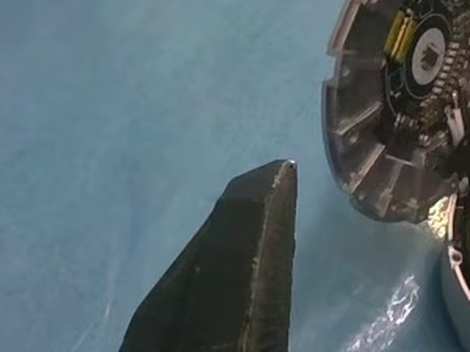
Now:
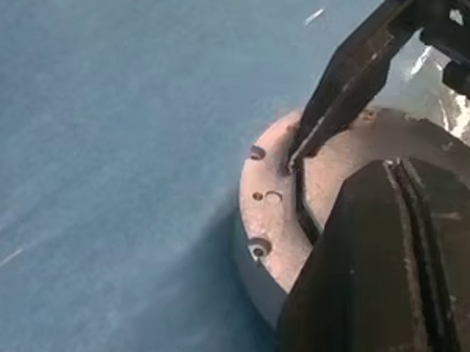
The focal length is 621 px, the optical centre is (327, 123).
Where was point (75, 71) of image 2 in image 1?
[200, 139]
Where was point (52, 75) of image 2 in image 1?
[180, 151]
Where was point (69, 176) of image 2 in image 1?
hidden
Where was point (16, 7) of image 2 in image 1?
[127, 88]
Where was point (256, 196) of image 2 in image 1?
moved
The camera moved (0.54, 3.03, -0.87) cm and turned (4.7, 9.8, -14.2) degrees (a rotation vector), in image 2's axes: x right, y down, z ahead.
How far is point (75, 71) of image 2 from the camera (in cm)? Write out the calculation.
Same point in image 1: (200, 139)
Lens distortion: small
Corrected for the turn = (200, 139) rotated by (-4.7, -9.8, 14.2) degrees = (78, 145)
Shift in y = 145 - 71 = 74 px
Pixels from centre = 145 - 123 = 22 px
Depth = (focal length · move down - pixels from centre · move ahead) / shift = (621 · 3.03 - 22 · (-0.87)) / 74 = (1881.63 - (-19.14)) / 74 = 1900.77 / 74 = 25.7 cm
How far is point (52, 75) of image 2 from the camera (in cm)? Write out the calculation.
Same point in image 1: (180, 151)
Lens distortion: small
Corrected for the turn = (180, 151) rotated by (-4.7, -9.8, 14.2) degrees = (53, 152)
Shift in y = 152 - 75 = 77 px
Pixels from centre = 152 - 123 = 29 px
Depth = (focal length · move down - pixels from centre · move ahead) / shift = (621 · 3.03 - 29 · (-0.87)) / 77 = (1881.63 - (-25.23)) / 77 = 1906.86 / 77 = 24.8 cm
